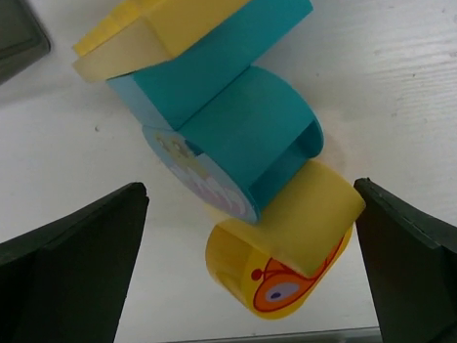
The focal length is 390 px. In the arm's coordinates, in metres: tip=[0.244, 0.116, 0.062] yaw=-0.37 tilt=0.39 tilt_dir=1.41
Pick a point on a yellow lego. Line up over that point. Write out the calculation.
Yellow lego: at (311, 213)
Going straight down, the gripper lands at: (249, 188)
Gap right in the picture ~ 0.023 m
Gap up in the picture ~ 0.011 m (measured parallel to the ground, though from here the point appears below the landing spot)
Picture right, in the arm's axes = (cos(yaw), sin(yaw)) = (cos(-0.37), sin(-0.37)) = (0.932, -0.362)
Picture up, in the arm's axes = (-sin(yaw), cos(yaw)) = (0.362, 0.932)
Move = gap right * picture right + gap up * picture up = 0.023 * (0.932, -0.362) + 0.011 * (0.362, 0.932) = (0.025, 0.002) m
New position = tip + move = (0.244, 0.116) + (0.025, 0.002) = (0.269, 0.118) m
Length of the move = sqrt(0.025**2 + 0.002**2) = 0.025 m
Lined up to begin with (within 0.02 m)? 0.025 >= 0.02, so no
